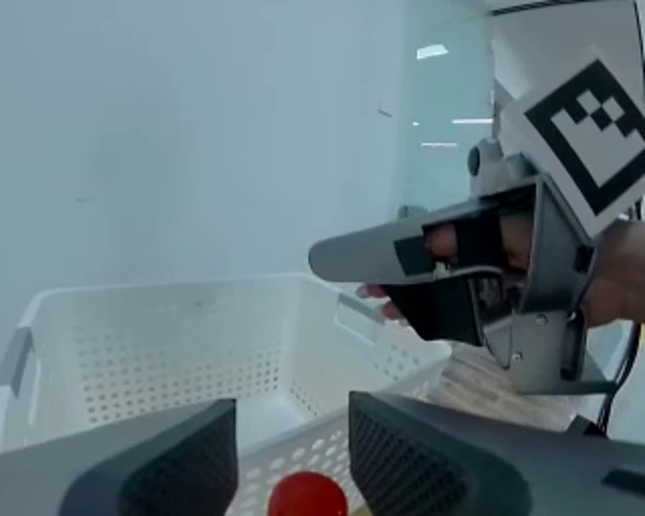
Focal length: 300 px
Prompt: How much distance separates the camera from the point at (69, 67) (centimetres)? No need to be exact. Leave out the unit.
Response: 49

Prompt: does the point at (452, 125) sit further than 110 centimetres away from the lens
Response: Yes.

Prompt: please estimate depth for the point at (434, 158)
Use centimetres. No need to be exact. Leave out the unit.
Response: 140

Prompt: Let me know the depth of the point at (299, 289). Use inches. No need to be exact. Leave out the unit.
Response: 18

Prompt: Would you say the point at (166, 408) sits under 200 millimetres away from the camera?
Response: No.

